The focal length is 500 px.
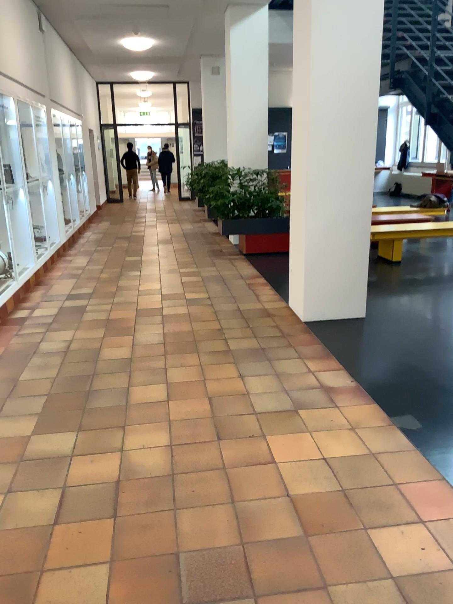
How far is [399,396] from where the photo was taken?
3.11 meters

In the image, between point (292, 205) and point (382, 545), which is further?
point (292, 205)

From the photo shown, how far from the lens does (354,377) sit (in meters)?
3.41

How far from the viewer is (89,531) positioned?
205 cm

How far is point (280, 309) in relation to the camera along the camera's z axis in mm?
4848

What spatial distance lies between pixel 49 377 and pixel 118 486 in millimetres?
1413

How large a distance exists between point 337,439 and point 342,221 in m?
2.19

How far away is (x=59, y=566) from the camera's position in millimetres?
1885

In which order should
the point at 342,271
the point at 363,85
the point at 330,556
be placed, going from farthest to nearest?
the point at 342,271 > the point at 363,85 > the point at 330,556

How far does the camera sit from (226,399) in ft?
10.2

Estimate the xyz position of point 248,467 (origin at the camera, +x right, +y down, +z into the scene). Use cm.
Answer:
(11, 84, 244)

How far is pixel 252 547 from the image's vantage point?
1.93 meters

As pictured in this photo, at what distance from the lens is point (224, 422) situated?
2.85 m

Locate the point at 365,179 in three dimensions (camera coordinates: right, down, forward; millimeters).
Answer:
(1195, -989, 4273)

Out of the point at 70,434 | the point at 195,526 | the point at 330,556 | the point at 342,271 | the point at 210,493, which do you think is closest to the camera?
the point at 330,556

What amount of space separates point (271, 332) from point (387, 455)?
72.8 inches

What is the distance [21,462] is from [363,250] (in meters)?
3.21

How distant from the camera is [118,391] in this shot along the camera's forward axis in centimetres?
324

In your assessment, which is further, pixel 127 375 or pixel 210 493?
pixel 127 375

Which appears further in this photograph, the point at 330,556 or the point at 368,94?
the point at 368,94

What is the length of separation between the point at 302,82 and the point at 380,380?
94.0 inches

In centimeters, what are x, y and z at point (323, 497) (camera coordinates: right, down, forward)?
(43, 89, 221)

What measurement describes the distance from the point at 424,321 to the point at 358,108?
1882 millimetres
